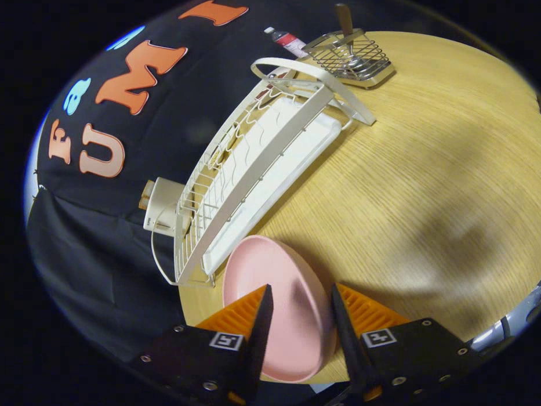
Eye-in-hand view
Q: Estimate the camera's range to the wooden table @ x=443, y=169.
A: 3.9 in.
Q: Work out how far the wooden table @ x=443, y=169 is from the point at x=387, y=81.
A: 6.3 in.
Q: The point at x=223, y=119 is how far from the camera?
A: 26.2 in.
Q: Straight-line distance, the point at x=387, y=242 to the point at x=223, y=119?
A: 29.0 in.
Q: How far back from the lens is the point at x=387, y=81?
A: 6.2 in.
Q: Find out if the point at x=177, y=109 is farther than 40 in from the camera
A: No.
